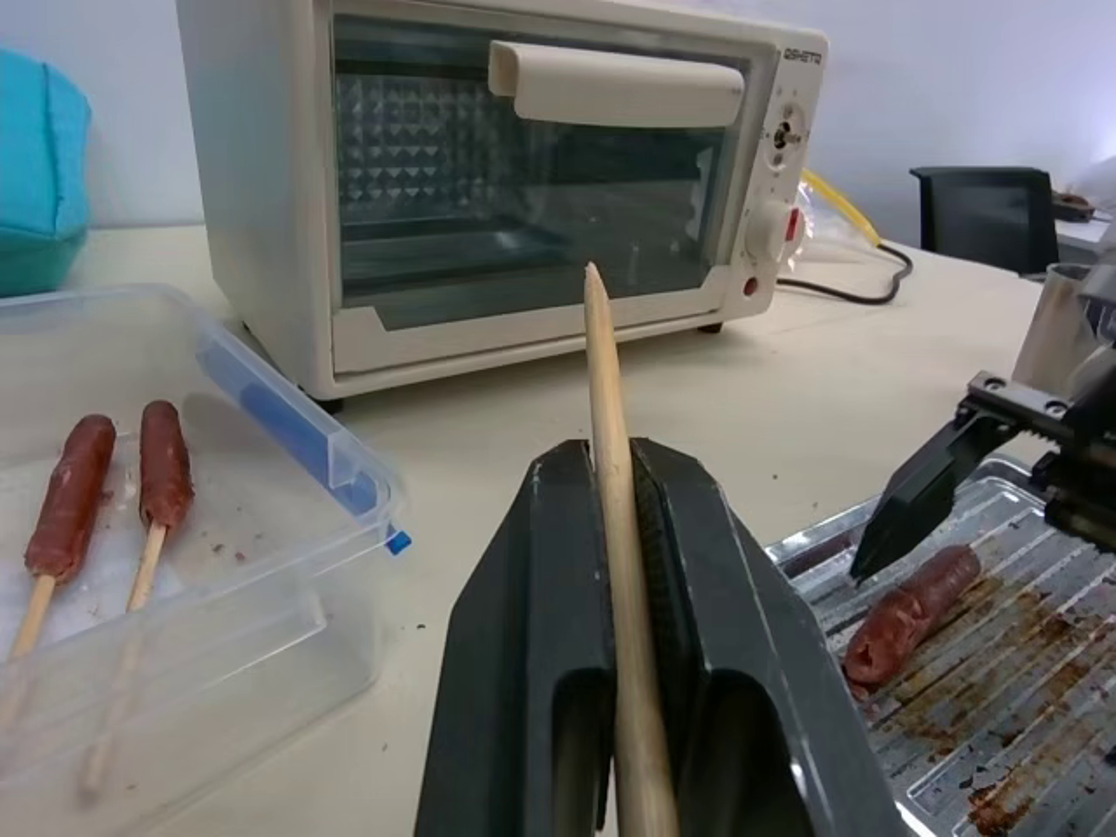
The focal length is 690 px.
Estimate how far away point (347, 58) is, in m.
0.257
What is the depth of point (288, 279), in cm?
31.0
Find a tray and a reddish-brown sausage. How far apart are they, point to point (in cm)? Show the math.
Tray: at (994, 731), depth ≈ 21.4 cm
Reddish-brown sausage: at (164, 461), depth ≈ 26.8 cm
Offset across the image ≈ 30.5 cm
Depth offset = 26.8 - 21.4 = 5.4 cm
Distance = √(offset across the image² + depth offset²) = √(30.5² + 5.4²) = 31.0 cm
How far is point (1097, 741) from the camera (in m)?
0.214
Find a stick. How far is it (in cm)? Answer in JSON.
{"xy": [646, 794], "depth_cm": 6.2}
